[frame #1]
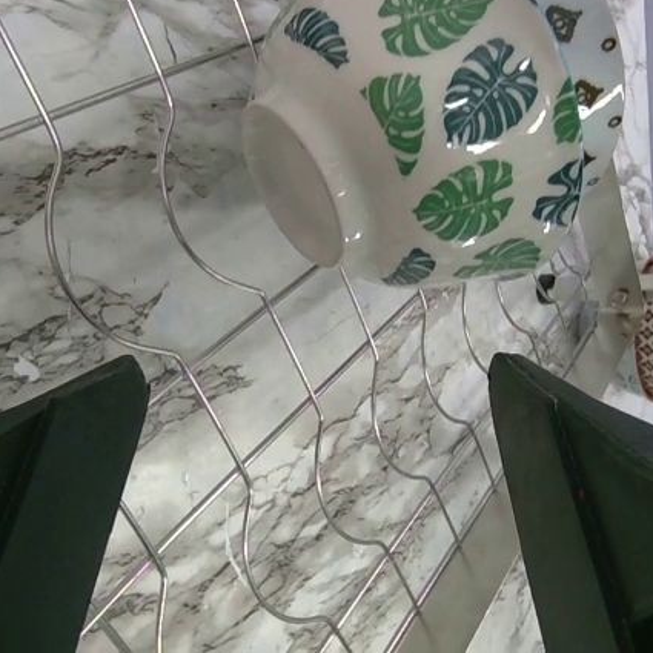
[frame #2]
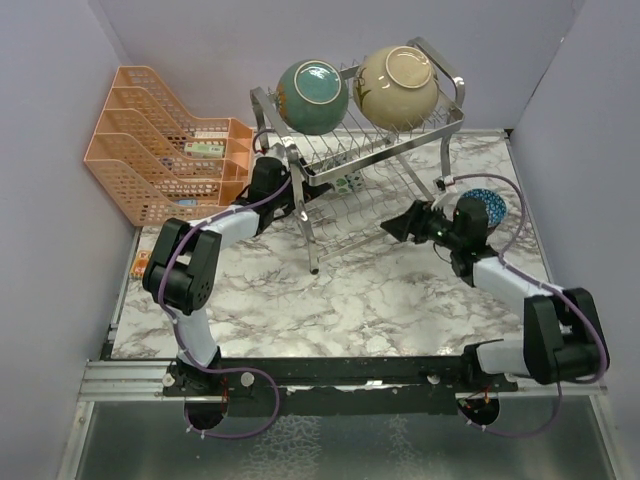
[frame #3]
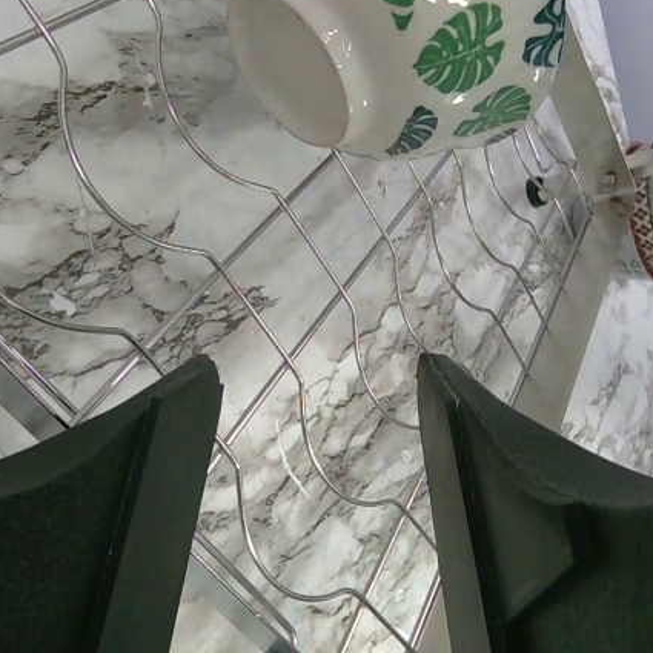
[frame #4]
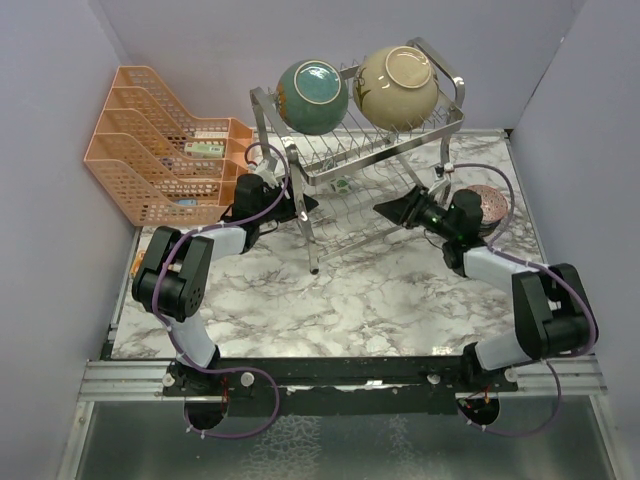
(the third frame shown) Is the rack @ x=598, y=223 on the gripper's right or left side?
right
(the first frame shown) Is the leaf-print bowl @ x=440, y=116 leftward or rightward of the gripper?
right
